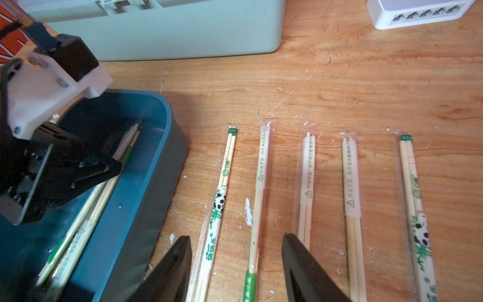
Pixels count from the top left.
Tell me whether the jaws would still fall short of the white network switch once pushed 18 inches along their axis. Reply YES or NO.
NO.
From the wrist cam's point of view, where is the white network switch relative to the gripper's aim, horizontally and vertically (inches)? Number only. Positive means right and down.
[8.4, -5.4]
